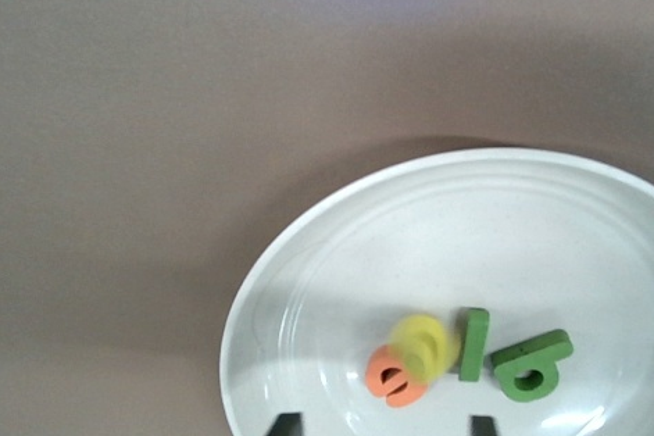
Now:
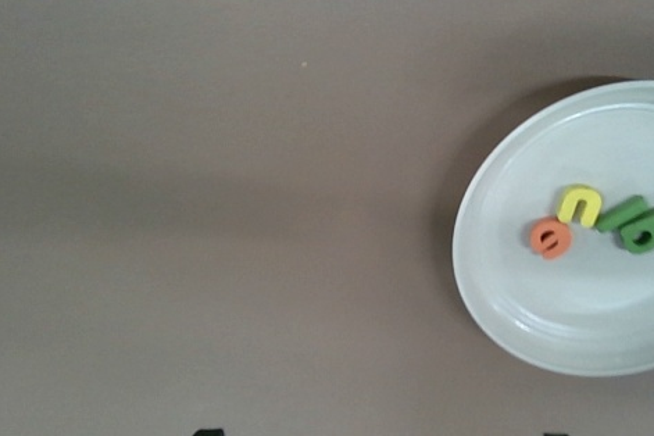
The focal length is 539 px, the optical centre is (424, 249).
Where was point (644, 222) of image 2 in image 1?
[531, 358]
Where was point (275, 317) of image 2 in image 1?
out of view
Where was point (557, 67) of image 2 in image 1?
[371, 121]
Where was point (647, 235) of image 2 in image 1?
[537, 375]
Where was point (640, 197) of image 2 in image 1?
[524, 319]
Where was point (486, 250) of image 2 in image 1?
[294, 396]
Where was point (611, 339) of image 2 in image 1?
out of view
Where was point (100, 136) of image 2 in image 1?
out of view
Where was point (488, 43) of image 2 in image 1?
[254, 83]
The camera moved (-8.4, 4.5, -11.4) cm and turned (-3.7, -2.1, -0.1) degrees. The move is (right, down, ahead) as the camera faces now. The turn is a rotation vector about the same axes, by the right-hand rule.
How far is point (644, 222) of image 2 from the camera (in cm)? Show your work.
In image 1: (531, 358)
Lens distortion: small
Corrected for the turn = (531, 358) rotated by (3.7, 2.1, 0.1) degrees = (550, 323)
Parallax in y = 323 - 222 = 101 px
Pixels from centre = 323 - 249 = 74 px
Depth = (focal length · move down - pixels from centre · move ahead) / parallax = (539 · 4.5 - 74 · (-11.4)) / 101 = (2425.5 - (-843.6)) / 101 = 3269.1 / 101 = 32.4 cm
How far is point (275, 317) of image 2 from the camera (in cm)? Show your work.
In image 1: out of view, so can't triangulate
Depth ≈ 38.3 cm
